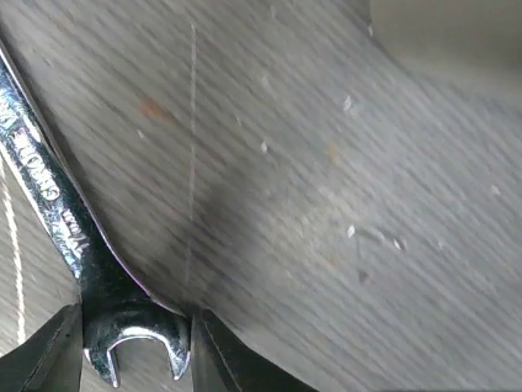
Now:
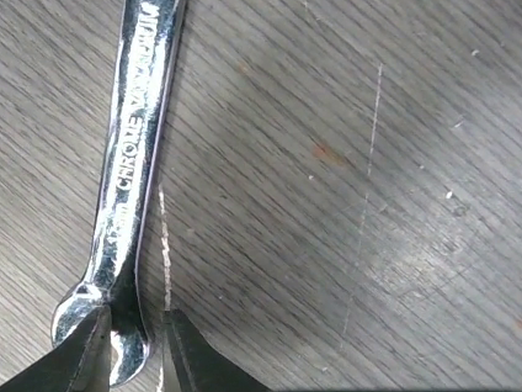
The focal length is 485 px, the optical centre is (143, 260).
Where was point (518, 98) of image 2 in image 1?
[313, 55]
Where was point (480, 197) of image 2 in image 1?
[290, 149]
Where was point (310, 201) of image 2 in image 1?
[143, 158]
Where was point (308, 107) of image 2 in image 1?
[131, 65]
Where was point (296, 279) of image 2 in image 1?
[137, 235]
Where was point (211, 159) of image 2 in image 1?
[44, 119]
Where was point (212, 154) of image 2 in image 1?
[44, 114]
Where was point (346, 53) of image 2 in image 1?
[161, 10]
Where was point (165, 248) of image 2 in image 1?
[8, 210]
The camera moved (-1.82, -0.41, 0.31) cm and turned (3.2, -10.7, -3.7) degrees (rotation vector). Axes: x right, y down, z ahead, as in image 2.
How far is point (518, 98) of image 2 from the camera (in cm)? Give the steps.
Match in image 1: (313, 55)
Lens distortion: too large to triangulate
Depth ≈ 10.7 cm
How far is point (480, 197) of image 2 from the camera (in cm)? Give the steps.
Match in image 1: (290, 149)
Lens distortion: small
With the camera's turn undone = (290, 149) rotated by (-3.2, 10.7, 3.7) degrees = (400, 183)
Disparity in x = 400 - 480 = -80 px
Pixels from centre = 400 - 143 = 257 px
Depth = (focal length * move right - pixels from centre * move ahead) / disparity = (485 * (-1.82) - 257 * 0.31) / (-80) = (-882.7 - 79.67) / (-80) = -962.37 / (-80) = 12.0 cm
